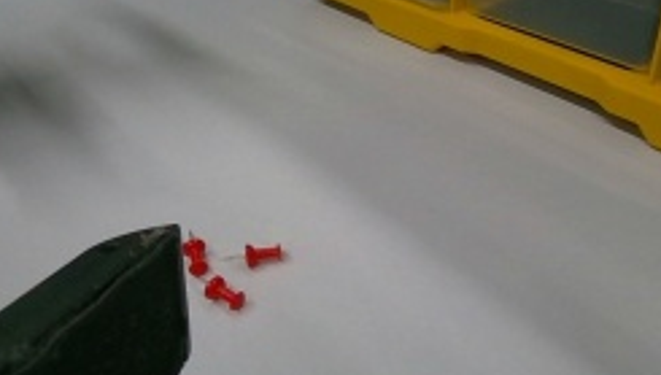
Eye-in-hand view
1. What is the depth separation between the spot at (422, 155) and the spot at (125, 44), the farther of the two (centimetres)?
Along the optical axis, the spot at (125, 44) is offset behind the spot at (422, 155) by 13.8 centimeters.
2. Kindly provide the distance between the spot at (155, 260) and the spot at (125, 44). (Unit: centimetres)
The distance from the spot at (155, 260) to the spot at (125, 44) is 35.6 centimeters.
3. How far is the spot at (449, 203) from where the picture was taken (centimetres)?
Relative to the camera, the spot at (449, 203) sits at a depth of 24.0 centimeters.
